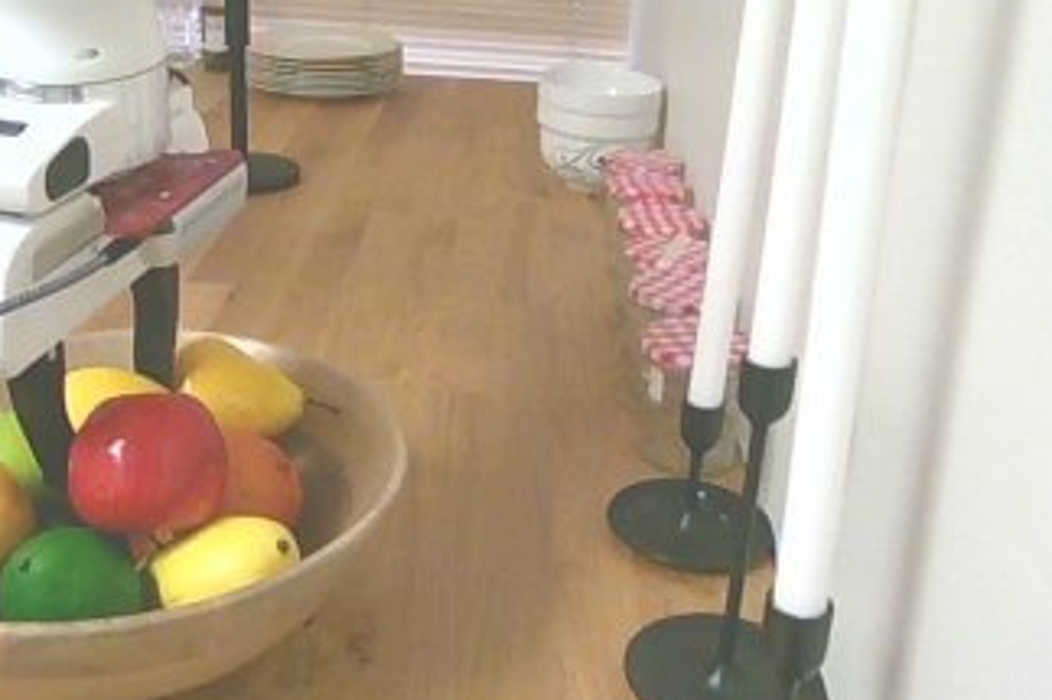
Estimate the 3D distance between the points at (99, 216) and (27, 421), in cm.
11.1
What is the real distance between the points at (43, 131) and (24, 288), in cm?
7.2
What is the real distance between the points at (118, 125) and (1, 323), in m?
0.103
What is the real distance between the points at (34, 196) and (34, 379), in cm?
11.3
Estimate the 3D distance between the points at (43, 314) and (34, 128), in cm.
8.9
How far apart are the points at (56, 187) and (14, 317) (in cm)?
6.3
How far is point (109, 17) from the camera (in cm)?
57.1
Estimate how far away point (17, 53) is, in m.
0.570
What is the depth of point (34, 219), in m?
0.562
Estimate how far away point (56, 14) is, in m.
0.562
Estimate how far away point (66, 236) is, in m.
0.605
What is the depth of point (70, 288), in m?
0.611
